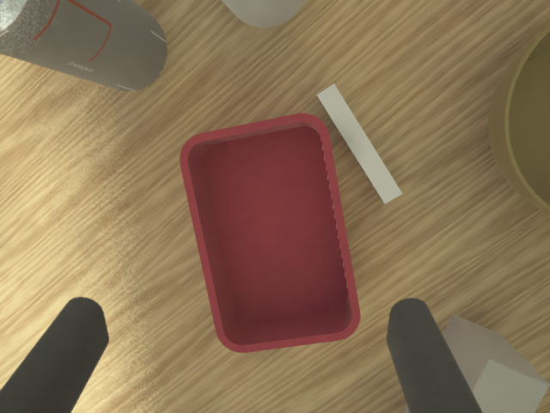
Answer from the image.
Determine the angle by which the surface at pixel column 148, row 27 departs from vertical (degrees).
0 deg
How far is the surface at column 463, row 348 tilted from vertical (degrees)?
0 deg
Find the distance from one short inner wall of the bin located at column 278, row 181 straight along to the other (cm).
12.3 centimeters
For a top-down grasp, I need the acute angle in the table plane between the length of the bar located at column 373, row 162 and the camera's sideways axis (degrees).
57 deg
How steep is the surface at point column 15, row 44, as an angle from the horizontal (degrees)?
90 deg
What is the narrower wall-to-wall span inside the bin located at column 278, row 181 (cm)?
7.7 centimeters
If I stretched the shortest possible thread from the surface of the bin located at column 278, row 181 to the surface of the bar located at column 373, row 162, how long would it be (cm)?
0.6 centimeters
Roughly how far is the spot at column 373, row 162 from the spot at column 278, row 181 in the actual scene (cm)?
6.1 centimeters
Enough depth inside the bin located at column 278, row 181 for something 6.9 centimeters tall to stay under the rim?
no
